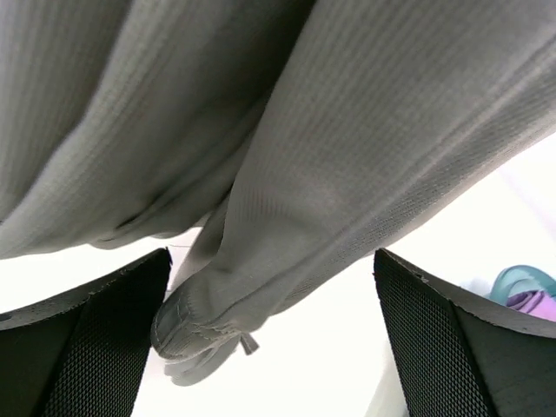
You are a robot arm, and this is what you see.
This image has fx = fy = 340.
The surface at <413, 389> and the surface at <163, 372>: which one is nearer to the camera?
The surface at <413, 389>.
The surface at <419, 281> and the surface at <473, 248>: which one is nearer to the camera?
The surface at <419, 281>.
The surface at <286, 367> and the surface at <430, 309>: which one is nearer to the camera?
The surface at <430, 309>.
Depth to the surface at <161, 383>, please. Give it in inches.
10 inches.
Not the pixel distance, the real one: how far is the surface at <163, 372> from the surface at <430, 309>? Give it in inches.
9 inches.
